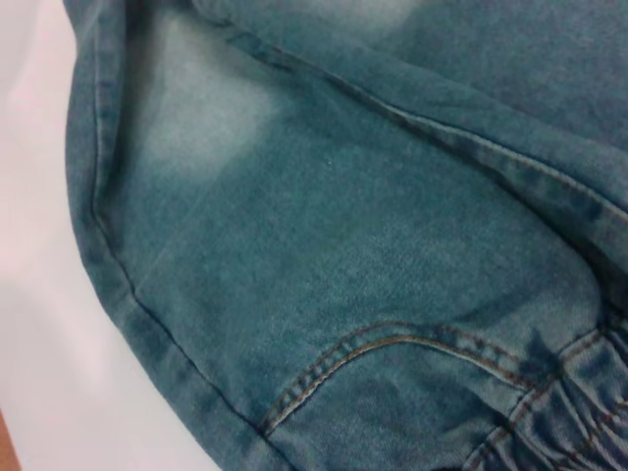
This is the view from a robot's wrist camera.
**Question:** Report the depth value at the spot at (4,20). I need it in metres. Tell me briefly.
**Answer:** I'd estimate 0.524m.

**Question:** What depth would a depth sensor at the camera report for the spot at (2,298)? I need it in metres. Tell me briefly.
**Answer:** 0.361m or so.

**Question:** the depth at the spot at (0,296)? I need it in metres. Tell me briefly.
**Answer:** I'd say 0.362m.

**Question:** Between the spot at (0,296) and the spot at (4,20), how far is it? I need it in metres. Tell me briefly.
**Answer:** About 0.291m, straight-line.

